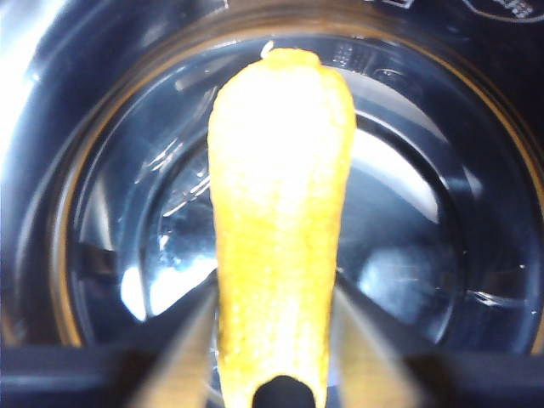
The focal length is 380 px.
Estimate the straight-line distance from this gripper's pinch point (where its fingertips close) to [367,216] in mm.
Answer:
63

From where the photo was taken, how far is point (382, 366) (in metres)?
0.065

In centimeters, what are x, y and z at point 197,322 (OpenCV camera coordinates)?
(-1.9, 2.7, 8.8)

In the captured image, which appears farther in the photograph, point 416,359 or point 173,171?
point 173,171

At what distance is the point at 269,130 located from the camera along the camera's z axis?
3.70 inches

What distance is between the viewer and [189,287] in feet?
0.545

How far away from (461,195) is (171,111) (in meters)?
0.124

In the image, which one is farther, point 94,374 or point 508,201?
point 508,201

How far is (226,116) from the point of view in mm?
96

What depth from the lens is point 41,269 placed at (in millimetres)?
136

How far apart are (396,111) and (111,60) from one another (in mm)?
108

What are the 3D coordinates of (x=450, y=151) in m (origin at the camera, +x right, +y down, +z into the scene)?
(0.070, -0.021, 0.158)

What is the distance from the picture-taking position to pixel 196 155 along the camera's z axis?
16.3 centimetres

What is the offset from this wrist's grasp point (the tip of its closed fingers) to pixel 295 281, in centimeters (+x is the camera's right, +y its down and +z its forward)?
(0.3, -1.0, -2.6)

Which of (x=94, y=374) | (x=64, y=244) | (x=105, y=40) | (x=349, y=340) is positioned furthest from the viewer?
(x=64, y=244)

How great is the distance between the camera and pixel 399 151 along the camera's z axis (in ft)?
0.543

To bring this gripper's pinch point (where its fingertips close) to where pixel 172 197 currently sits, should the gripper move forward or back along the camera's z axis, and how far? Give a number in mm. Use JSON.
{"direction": "forward", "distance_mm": 43}

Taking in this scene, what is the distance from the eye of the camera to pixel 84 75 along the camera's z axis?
4.80 inches

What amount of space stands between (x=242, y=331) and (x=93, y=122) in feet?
0.297

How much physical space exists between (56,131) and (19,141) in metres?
0.012

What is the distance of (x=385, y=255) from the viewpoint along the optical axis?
0.168 metres

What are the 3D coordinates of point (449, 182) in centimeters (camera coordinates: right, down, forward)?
(7.2, -0.9, 16.3)

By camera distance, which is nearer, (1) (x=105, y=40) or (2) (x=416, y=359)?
(2) (x=416, y=359)

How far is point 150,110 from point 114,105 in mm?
14

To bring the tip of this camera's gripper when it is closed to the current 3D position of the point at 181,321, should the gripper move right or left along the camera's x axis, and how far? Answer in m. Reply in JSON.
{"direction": "left", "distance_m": 0.023}

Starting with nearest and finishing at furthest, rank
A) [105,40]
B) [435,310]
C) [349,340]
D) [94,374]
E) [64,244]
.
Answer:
[94,374] → [349,340] → [105,40] → [64,244] → [435,310]
